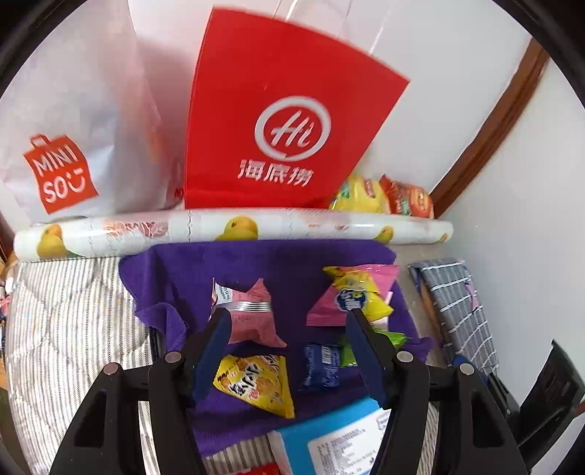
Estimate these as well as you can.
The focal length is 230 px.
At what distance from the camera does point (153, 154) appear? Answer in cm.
21.3 centimetres
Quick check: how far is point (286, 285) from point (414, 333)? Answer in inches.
7.9 inches
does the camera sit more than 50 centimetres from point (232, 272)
no
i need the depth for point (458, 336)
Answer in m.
0.299 metres
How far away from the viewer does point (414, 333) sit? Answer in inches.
10.8 inches
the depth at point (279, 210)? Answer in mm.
286 millimetres
